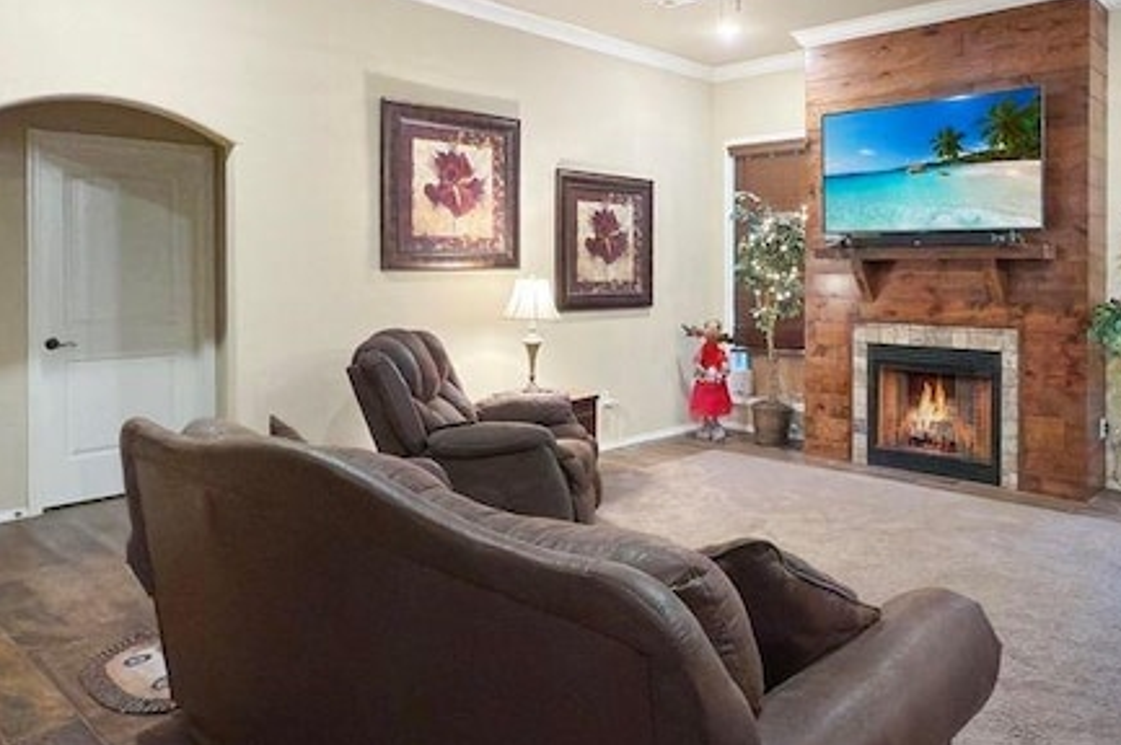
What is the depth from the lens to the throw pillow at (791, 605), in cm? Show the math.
Edge pixels: (732, 540), (795, 676)
Physical size across the view ~ 25.7 cm
Apparent size = sqrt((795 - 732)**2 + (676 - 540)**2) = 150 px
Focal length ~ 920 px
Distance from the camera = focal length * physical size / apparent size = 920 * 25.7 / 150 = 157.6 cm
